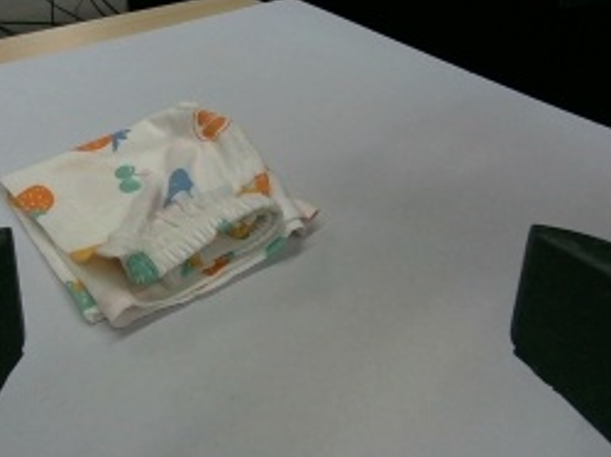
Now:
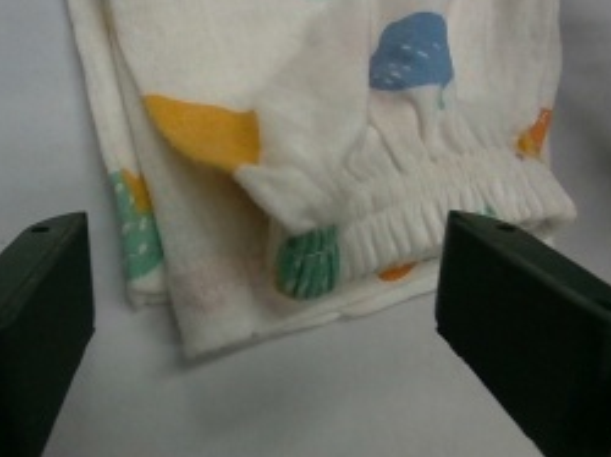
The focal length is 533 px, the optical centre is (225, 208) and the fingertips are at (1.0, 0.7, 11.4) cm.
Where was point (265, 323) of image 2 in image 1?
[141, 302]
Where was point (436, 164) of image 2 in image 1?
[194, 217]
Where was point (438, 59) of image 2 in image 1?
[183, 182]
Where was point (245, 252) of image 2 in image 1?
[122, 282]
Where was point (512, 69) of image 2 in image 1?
[235, 168]
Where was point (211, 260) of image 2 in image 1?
[109, 290]
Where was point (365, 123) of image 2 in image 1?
[149, 217]
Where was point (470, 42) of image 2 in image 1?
[209, 169]
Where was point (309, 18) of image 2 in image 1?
[132, 199]
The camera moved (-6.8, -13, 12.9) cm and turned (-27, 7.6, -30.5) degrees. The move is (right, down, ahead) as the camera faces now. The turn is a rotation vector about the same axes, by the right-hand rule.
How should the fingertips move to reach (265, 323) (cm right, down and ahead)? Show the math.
In image 1: (141, 302)
Lens distortion: small
Corrected for the turn = (141, 302) rotated by (27, -7.6, 30.5) degrees = (93, -26)
Shift in y = -26 - 323 = -349 px
Pixels from centre = -26 - 208 = -234 px
Depth = (focal length * move down - pixels from centre * move ahead) / shift = (533 * (-13) - (-234) * 12.9) / (-349) = (-6929 - (-3018.6)) / (-349) = -3910.4 / (-349) = 11.2 cm
Right of the camera = (x - centre x) * depth / focal length = (265 - 225) * 11.2 / 533 = 0.8 cm
Down from the camera = (y - centre y) * depth / focal length = (323 - 208) * 11.2 / 533 = 2.4 cm
From the fingertips = (right, down, depth) - fingertips = (0.8, 2.4, 11.2) - (1.0, 0.7, 11.4) = (-0.2, 1.7, -0.2) cm
Would the fingertips close on that exact spot? maybe
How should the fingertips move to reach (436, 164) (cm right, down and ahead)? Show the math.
In image 1: (194, 217)
Lens distortion: small
Corrected for the turn = (194, 217) rotated by (27, -7.6, 30.5) degrees = (189, -83)
Shift in x = 189 - 436 = -247 px
Pixels from centre = 189 - 225 = -36 px
Depth = (focal length * move right - pixels from centre * move ahead) / shift = (533 * (-6.8) - (-36) * 12.9) / (-247) = (-3624.4 - (-464.4)) / (-247) = -3160 / (-247) = 12.8 cm
Right of the camera = (x - centre x) * depth / focal length = (436 - 225) * 12.8 / 533 = 5.1 cm
Down from the camera = (y - centre y) * depth / focal length = (164 - 208) * 12.8 / 533 = -1.1 cm
From the fingertips = (right, down, depth) - fingertips = (5.1, -1.1, 12.8) - (1.0, 0.7, 11.4) = (4.1, -1.8, 1.4) cm
Would the fingertips close on that exact spot? no
